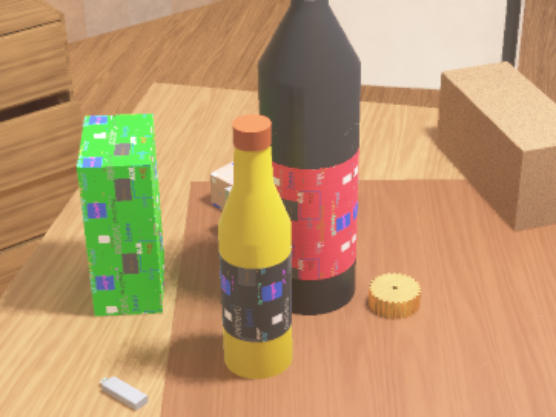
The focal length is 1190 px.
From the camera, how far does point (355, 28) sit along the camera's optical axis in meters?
2.37

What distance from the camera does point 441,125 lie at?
4.401ft

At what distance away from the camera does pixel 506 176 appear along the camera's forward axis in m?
1.21

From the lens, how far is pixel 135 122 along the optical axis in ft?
3.55

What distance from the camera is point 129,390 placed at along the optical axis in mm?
997

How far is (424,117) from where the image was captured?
1427mm

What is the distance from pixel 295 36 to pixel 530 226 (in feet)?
1.24

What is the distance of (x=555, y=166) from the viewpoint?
1182mm

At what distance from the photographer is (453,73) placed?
131.1cm

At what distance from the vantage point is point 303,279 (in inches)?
42.24

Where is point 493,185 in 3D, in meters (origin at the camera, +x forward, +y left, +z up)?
(1.237, -0.226, 0.024)

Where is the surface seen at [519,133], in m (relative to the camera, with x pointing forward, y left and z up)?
(1.191, -0.244, 0.076)

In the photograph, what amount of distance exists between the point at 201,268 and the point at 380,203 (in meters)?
0.22

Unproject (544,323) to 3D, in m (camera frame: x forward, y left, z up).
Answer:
(1.078, -0.244, -0.105)
